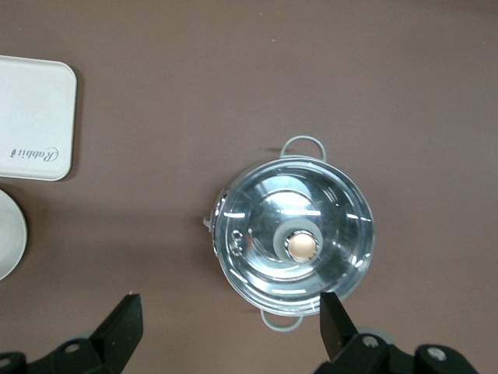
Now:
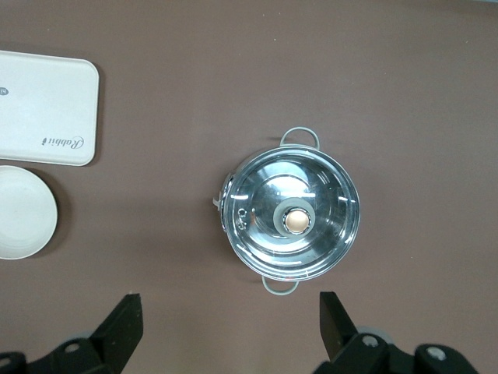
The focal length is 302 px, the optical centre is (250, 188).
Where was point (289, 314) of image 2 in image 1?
[292, 348]
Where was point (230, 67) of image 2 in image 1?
[224, 70]
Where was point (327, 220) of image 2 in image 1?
[333, 241]
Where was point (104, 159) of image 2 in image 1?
[82, 173]
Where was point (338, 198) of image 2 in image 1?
[347, 216]
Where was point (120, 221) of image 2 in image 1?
[99, 243]
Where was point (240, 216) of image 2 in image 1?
[235, 240]
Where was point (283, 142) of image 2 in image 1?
[284, 153]
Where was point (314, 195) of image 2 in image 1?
[319, 213]
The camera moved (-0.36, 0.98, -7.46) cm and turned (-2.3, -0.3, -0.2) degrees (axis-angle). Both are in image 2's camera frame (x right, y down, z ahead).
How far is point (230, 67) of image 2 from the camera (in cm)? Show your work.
Same point in image 1: (224, 70)
Lens distortion: small
Without the rotation = (224, 70) rotated by (2.3, 0.3, 0.2) degrees = (226, 56)
Shift in y = 56 − 67 = -11 px
Pixels from centre = 56 − 188 = -132 px
Depth = (focal length × move down − pixels from centre × move ahead) / shift = (302 × 0.98 − (-132) × (-7.46)) / (-11) = (295.96 − 984.72) / (-11) = -688.76 / (-11) = 62.6 cm
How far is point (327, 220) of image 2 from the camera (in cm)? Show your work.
Same point in image 1: (333, 241)
Lens distortion: small
Without the rotation = (333, 241) rotated by (2.3, 0.3, 0.2) degrees = (334, 229)
Shift in y = 229 − 220 = 9 px, too small to triangulate
Depth ≈ 60.3 cm
